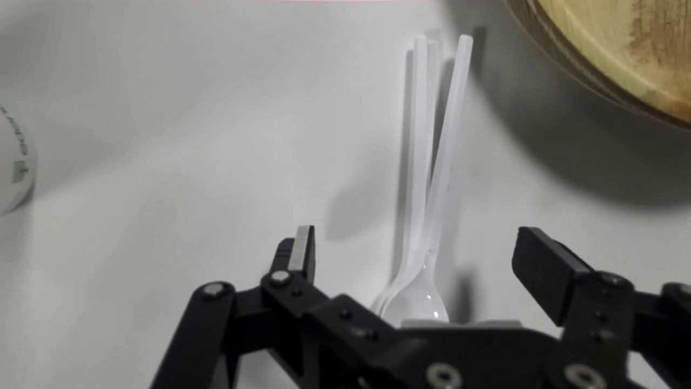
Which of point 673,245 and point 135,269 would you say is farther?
point 673,245

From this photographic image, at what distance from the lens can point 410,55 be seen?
0.605 feet

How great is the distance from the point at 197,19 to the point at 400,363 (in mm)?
154

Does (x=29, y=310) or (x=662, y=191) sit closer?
(x=29, y=310)

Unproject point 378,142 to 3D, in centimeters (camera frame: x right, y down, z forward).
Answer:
(1.5, -2.6, 18.7)

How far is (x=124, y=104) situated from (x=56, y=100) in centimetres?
2.4

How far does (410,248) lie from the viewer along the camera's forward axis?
0.654ft

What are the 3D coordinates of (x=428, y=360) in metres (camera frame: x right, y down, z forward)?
(0.016, 0.032, 0.078)

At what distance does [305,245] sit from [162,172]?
0.251 feet

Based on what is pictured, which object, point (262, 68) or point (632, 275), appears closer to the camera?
point (262, 68)

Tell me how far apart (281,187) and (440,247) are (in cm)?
8.6

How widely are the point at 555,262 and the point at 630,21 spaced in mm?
121

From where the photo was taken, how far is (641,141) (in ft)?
0.715

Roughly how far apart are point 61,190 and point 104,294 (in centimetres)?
4.7

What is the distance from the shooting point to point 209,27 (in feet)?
0.541

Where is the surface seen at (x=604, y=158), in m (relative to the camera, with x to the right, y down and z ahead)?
(0.140, -0.021, 0.215)

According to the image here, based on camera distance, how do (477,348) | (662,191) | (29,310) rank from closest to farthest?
(477,348) → (29,310) → (662,191)

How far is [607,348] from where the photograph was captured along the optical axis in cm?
8.4

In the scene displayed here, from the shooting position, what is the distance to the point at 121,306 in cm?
17.4

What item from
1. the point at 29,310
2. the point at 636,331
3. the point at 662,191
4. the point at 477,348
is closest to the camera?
the point at 477,348

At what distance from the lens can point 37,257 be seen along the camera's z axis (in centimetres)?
16.4

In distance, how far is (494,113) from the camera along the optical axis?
198 millimetres

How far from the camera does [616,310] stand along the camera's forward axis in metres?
0.098
